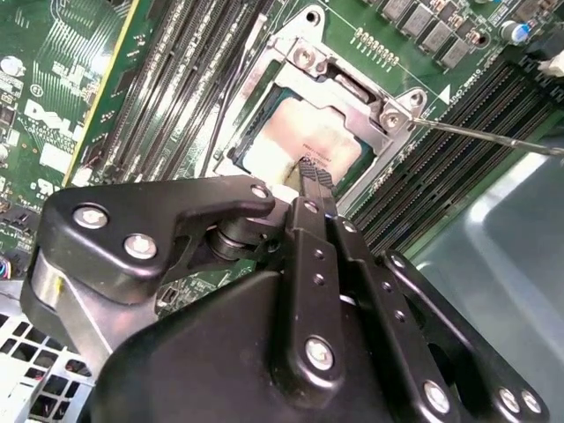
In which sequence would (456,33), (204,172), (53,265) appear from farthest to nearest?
(204,172)
(456,33)
(53,265)

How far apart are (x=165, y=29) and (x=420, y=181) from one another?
0.427ft

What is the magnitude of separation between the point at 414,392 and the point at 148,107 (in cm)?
14.1

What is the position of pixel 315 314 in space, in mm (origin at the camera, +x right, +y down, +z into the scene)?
(7, 21, 71)

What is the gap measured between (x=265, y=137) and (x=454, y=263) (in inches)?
4.42

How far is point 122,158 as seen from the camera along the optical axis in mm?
160

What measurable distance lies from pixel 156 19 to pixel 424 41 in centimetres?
10.1

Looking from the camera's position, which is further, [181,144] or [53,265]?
[181,144]

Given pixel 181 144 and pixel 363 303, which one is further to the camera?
pixel 181 144

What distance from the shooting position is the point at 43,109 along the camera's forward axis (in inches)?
6.01

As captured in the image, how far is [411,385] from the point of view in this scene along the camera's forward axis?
0.065m

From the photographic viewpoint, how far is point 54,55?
14.1 centimetres

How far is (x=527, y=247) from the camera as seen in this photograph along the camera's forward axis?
14.7 cm

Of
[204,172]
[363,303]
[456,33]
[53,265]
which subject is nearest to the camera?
[53,265]

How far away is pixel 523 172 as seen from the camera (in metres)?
0.167

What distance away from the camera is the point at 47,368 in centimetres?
22.1

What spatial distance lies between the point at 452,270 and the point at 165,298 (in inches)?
6.10

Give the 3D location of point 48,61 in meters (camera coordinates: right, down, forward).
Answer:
(-0.095, -0.061, 0.142)

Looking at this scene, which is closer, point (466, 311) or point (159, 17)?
point (159, 17)

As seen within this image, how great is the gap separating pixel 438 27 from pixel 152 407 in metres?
0.148

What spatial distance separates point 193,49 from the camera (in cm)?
13.8

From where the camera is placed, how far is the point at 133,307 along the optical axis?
0.229 ft

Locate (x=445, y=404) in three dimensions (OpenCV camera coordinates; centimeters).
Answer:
(3.1, 3.6, 6.4)
